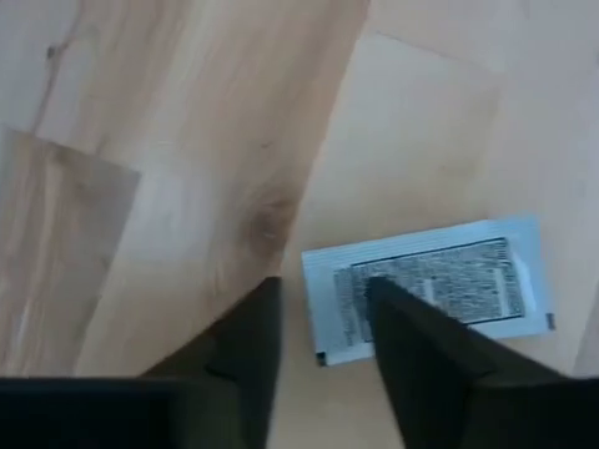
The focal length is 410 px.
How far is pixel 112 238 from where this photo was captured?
10.1cm

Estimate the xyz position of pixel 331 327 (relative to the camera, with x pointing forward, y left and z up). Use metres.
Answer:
(0.103, -0.008, -0.026)

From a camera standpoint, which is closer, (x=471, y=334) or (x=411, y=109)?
(x=471, y=334)

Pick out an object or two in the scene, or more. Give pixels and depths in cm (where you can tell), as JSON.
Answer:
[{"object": "worktop", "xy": [139, 149], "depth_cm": 10.2}, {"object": "small printed packet", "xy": [427, 289]}]

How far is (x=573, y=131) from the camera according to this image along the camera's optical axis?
0.347 feet

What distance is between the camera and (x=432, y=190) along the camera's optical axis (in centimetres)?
10.4

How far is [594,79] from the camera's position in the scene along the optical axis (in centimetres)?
10.6

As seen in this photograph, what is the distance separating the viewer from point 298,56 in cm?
10.3

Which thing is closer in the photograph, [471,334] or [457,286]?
[471,334]

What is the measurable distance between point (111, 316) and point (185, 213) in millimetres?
32

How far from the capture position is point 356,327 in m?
0.103

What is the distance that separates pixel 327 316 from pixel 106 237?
0.196 feet

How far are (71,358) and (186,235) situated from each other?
0.043m

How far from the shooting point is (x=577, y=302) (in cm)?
10.6

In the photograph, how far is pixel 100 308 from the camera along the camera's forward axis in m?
0.101

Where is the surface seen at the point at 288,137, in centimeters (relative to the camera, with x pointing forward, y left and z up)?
(10.3, 0.3, 2.2)

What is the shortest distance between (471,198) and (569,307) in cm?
3.9

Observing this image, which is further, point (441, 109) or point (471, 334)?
point (441, 109)
